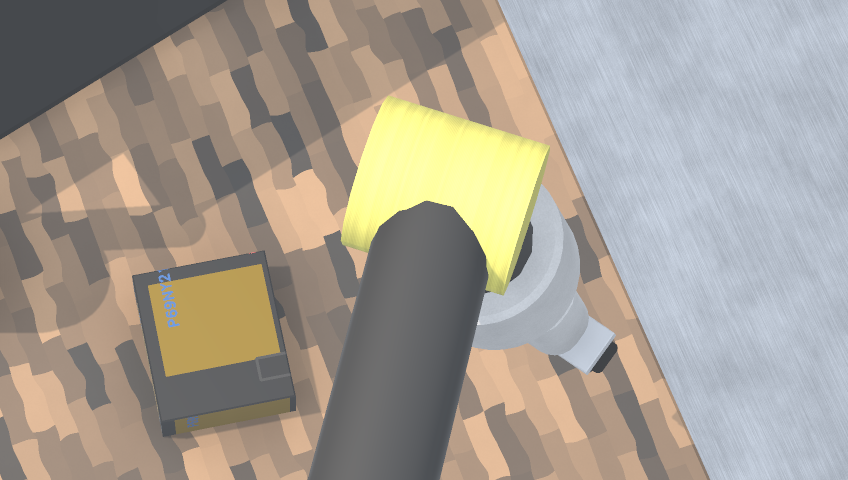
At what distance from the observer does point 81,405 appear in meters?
1.643

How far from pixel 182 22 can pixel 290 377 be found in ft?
0.735

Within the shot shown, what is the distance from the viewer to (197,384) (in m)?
1.621

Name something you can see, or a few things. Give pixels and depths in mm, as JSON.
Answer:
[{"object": "box", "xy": [214, 343], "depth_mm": 1630}]

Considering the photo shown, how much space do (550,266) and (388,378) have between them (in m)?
0.154

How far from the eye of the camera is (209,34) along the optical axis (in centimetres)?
172.2

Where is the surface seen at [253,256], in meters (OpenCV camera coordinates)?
(-0.091, 0.009, 1.648)

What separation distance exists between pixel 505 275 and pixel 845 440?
1200mm

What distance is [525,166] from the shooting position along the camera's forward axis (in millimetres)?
1224

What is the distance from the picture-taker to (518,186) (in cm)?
121.9

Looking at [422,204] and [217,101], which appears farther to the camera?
[217,101]

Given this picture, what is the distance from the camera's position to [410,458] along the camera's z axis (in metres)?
1.162

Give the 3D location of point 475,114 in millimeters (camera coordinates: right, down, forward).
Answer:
(29, -70, 1711)

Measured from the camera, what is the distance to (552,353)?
4.580 ft

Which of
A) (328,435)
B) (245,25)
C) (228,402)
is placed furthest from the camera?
(245,25)

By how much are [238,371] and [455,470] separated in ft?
0.418

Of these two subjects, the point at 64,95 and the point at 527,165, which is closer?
the point at 527,165

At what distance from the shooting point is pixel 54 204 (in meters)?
1.682
